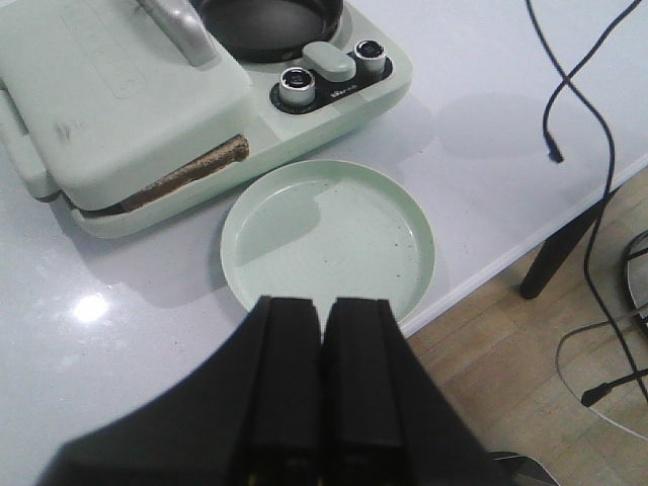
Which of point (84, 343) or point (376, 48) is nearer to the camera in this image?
point (84, 343)

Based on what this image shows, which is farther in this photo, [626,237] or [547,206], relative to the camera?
[626,237]

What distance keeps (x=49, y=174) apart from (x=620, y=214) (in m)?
1.52

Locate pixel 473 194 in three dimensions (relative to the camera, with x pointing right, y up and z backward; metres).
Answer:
(0.146, 0.025, -0.489)

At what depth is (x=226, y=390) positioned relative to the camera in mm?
77

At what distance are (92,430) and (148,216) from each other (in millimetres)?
160

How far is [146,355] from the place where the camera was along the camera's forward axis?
38.6cm

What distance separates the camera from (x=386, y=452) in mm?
69

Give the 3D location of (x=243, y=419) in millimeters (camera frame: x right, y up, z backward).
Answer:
(-11, -28, -70)

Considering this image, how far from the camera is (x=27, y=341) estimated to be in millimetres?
388

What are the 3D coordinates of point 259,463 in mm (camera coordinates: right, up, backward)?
(-9, -35, -72)

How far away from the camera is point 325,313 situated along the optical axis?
408 mm

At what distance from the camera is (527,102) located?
56.4 cm

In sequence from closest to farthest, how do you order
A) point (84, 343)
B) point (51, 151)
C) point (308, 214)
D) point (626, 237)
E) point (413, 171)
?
point (51, 151), point (84, 343), point (308, 214), point (413, 171), point (626, 237)

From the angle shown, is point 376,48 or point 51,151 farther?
point 376,48

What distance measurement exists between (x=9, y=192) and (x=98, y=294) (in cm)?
14.5

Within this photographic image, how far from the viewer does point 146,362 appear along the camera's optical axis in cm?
38.3

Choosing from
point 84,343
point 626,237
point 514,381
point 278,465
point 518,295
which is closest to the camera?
point 278,465

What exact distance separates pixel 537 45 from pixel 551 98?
99mm

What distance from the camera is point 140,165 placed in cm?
36.4

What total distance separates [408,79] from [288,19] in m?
0.15

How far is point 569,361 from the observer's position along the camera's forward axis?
47.29 inches
